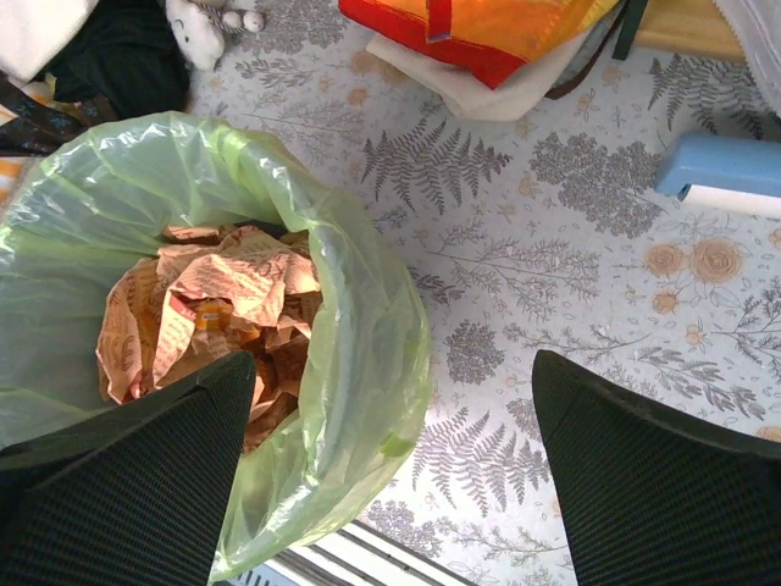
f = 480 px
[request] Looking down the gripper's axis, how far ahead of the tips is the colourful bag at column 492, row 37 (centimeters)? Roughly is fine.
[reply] around 37 cm
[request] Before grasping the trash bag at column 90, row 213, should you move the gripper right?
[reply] no
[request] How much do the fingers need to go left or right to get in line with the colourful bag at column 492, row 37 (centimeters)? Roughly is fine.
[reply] right by 9 cm
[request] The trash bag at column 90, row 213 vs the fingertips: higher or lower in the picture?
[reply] higher
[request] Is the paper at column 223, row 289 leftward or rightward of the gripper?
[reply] left
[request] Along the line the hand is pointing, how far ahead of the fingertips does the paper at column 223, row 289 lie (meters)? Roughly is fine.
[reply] around 0.08 m
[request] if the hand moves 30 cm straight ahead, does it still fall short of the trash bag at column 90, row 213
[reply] no
